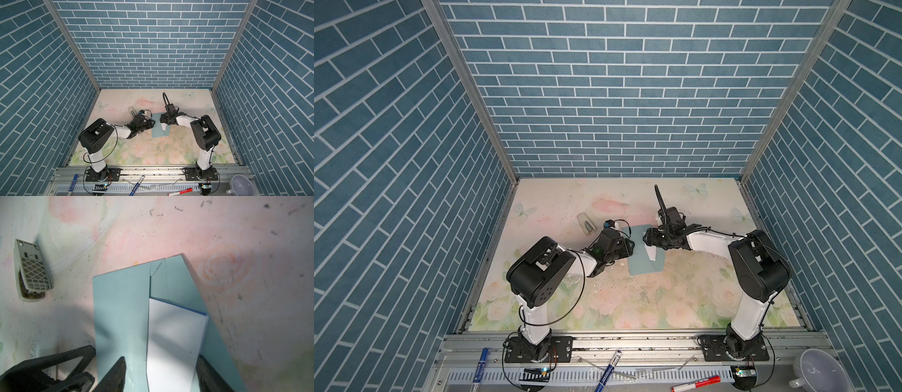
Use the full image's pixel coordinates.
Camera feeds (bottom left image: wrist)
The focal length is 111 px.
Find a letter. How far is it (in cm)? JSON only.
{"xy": [175, 340], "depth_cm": 10.8}
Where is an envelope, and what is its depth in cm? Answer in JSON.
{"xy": [122, 315], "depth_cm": 13.7}
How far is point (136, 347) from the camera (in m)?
0.128
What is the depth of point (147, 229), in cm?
12.4
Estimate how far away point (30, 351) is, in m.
0.237
